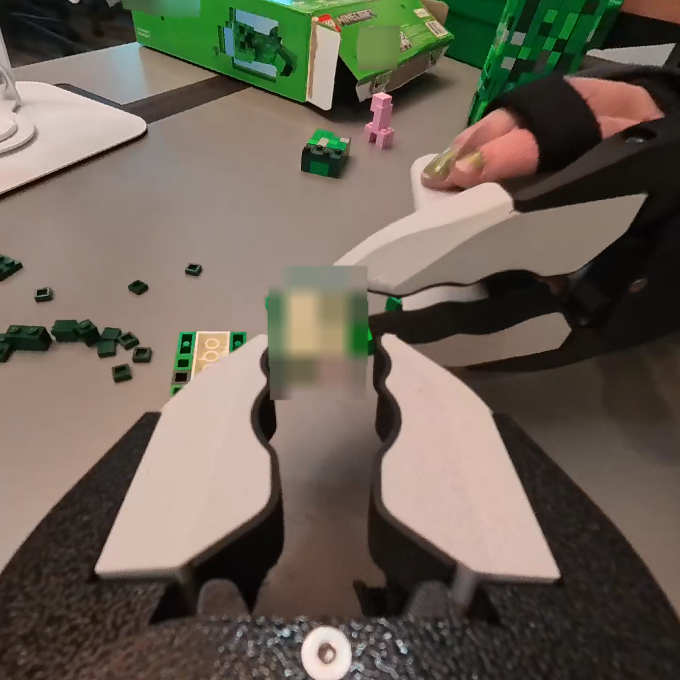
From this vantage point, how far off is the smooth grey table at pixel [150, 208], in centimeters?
About 29.4 cm from the camera.
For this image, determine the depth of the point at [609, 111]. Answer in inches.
The depth is 5.9 in.
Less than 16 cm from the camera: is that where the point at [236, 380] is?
Yes
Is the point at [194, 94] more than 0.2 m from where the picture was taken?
Yes
